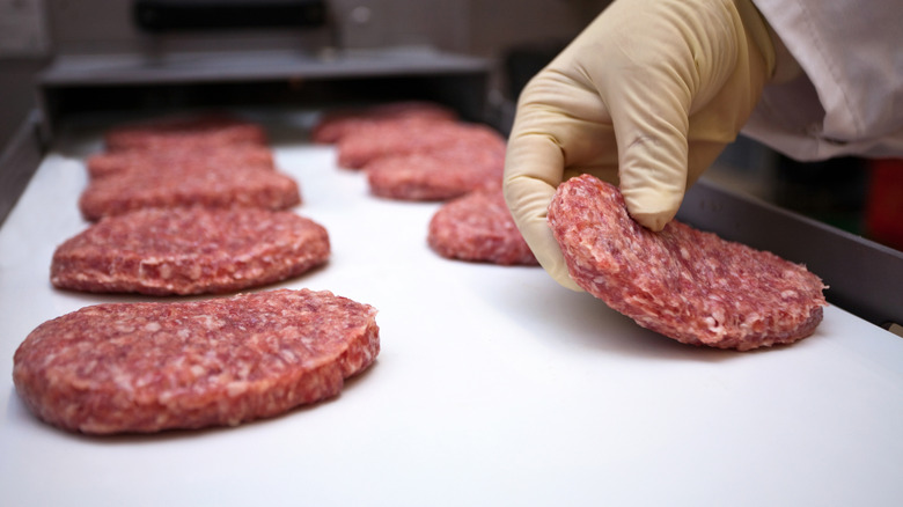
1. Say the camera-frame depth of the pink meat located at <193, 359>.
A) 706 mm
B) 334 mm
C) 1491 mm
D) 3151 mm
B)
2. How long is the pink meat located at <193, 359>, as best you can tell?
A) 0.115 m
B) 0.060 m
A)
